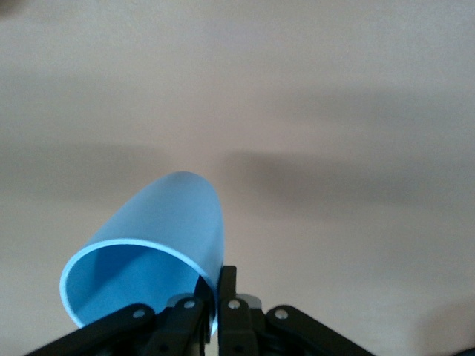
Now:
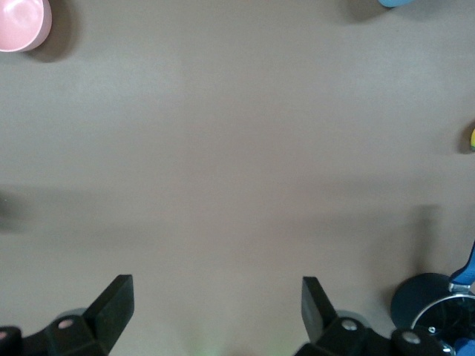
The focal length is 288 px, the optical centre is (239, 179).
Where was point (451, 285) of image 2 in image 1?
out of view
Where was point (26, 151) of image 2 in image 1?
out of view
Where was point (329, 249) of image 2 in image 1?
[379, 310]
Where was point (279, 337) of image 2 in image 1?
out of view
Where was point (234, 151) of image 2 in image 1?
[276, 187]
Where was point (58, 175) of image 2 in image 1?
[18, 193]
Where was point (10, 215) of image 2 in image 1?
out of view
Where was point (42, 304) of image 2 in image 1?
[14, 331]
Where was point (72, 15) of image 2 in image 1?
out of view
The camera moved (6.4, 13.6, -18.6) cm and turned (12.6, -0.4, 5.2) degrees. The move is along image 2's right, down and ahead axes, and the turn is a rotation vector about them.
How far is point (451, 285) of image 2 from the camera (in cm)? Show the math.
Same point in image 1: out of view, so can't triangulate
Depth by eye ≈ 51.6 cm
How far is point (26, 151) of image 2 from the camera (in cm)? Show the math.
Same point in image 1: out of view, so can't triangulate
Depth by eye ≈ 54.6 cm
